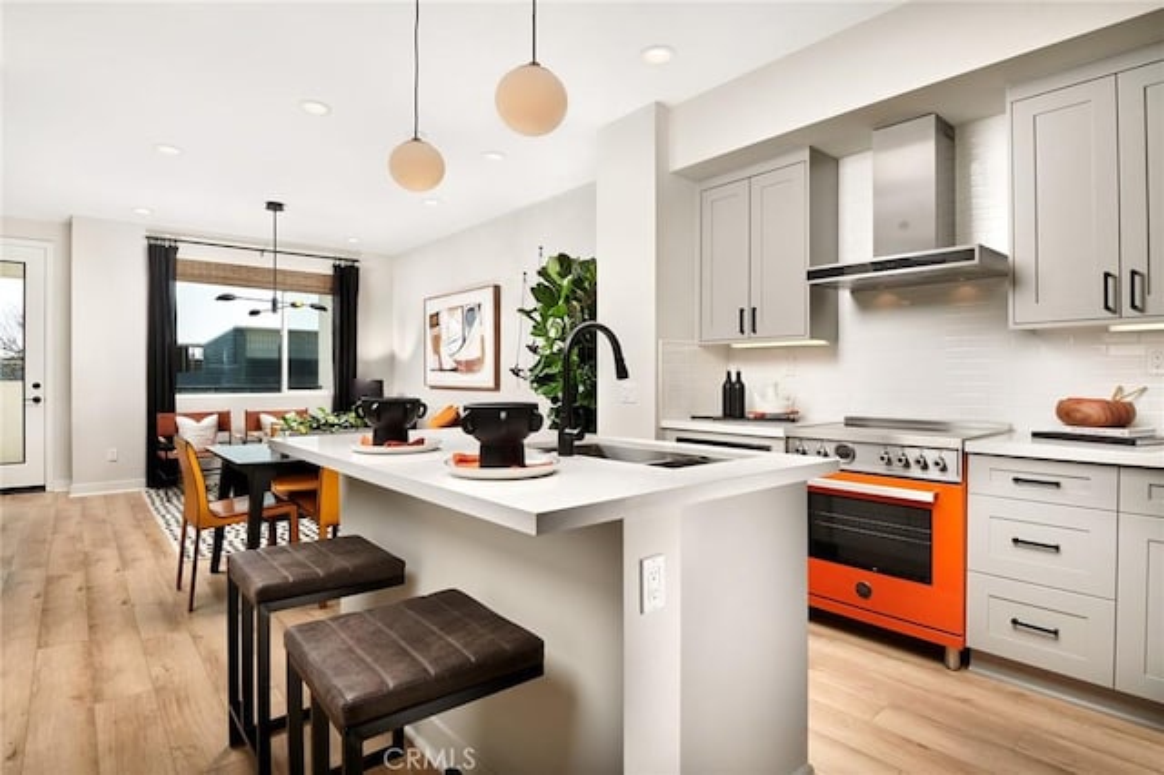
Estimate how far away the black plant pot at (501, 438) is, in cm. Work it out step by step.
Edge pixels: (460, 425), (542, 425)
Real size ≈ 18.5 cm
Size in pixels = 542 - 460 = 82 px
Focal length ≈ 640 px
Distance from the camera = focal length × real size / size in pixels = 640 × 18.5 / 82 = 144.4 cm
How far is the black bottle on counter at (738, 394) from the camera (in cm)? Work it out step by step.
Edge pixels: (739, 370), (738, 419)
Real size ≈ 29.6 cm
Size in pixels = √((739 - 738)² + (419 - 370)²) = 49 px
Distance from the camera = focal length × real size / size in pixels = 640 × 29.6 / 49 = 386.6 cm
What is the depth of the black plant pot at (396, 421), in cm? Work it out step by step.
Edge pixels: (357, 410), (426, 410)
Real size ≈ 20.5 cm
Size in pixels = 426 - 357 = 69 px
Distance from the camera = focal length × real size / size in pixels = 640 × 20.5 / 69 = 190.1 cm
